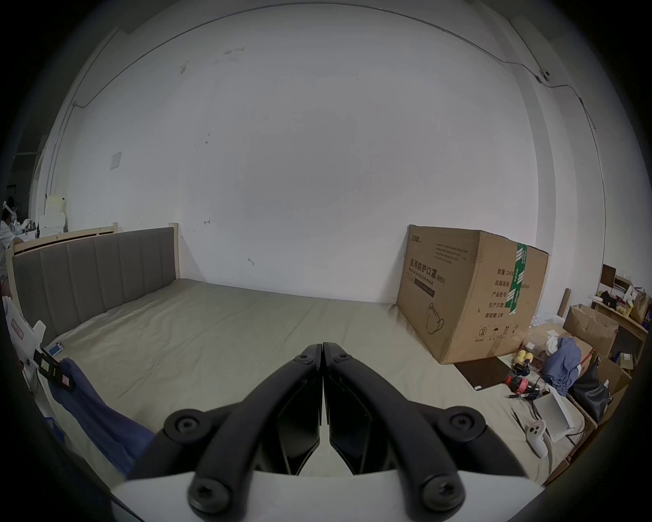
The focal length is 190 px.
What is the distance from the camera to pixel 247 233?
3.598ft

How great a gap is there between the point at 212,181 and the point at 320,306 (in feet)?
3.34

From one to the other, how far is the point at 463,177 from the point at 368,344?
119.7cm

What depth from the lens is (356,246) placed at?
3.637ft

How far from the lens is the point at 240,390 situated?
405 mm

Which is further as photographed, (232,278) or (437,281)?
(232,278)

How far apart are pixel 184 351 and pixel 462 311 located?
94.2 centimetres

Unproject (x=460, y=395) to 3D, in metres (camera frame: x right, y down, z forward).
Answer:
(0.414, 0.414, 0.405)

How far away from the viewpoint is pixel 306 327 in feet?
2.57

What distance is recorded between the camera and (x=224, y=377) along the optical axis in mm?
434

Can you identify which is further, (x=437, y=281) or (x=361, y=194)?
(x=361, y=194)

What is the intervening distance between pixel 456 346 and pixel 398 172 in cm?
95.3

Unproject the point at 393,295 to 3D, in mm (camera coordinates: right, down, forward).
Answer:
(430, 217, 1169)

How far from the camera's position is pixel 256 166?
1.01 meters

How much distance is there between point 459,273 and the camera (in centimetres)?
57.9

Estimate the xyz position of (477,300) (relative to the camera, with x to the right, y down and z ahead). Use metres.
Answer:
(0.516, 0.134, 0.520)

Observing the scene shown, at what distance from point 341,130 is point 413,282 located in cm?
96.0

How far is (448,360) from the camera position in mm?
572

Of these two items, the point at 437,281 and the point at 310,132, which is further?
the point at 310,132

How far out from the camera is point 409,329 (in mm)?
843

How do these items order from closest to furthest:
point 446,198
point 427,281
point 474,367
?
point 474,367
point 427,281
point 446,198

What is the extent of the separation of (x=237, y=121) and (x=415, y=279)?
144.0cm

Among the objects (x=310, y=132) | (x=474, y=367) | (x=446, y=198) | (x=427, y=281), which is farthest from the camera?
(x=446, y=198)
